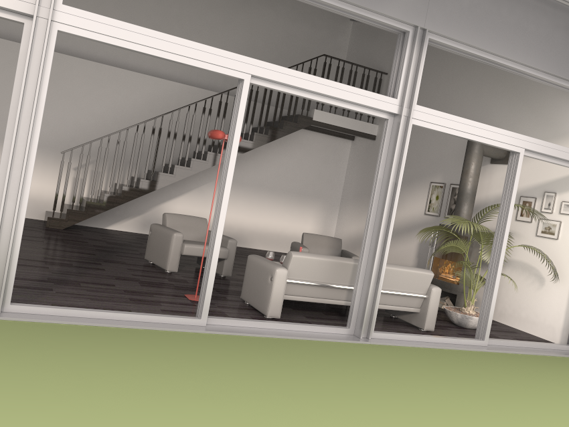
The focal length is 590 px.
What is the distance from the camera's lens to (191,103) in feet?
38.3

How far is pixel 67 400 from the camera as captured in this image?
3.16 m

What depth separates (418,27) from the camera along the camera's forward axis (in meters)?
5.62

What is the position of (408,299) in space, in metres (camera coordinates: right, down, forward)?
(1.40, 0.97, 6.68)

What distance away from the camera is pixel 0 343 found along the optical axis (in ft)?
12.7

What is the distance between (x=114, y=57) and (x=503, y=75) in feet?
24.4

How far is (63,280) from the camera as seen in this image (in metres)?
6.10

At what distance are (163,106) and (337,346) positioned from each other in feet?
24.5

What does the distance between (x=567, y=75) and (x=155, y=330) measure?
16.7ft

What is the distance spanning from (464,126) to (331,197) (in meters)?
7.17

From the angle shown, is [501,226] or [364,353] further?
[501,226]

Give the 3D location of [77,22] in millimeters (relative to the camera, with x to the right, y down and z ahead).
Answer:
(-1550, -1436, 4488)

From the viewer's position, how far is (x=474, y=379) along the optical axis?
5030mm

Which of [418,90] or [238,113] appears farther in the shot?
[418,90]

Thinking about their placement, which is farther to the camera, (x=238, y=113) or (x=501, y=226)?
(x=501, y=226)

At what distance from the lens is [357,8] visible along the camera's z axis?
5.39 m

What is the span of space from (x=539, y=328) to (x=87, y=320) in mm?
5869

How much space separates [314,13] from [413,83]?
28.1 ft

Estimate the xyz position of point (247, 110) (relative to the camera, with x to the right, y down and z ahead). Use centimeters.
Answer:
(-69, -192, 1111)

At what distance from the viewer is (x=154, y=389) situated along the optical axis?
3520 millimetres

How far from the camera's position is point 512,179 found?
21.0 feet

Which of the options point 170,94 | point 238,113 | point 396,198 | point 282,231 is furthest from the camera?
point 282,231

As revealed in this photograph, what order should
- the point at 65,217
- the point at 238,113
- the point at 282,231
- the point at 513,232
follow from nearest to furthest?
the point at 238,113
the point at 513,232
the point at 65,217
the point at 282,231
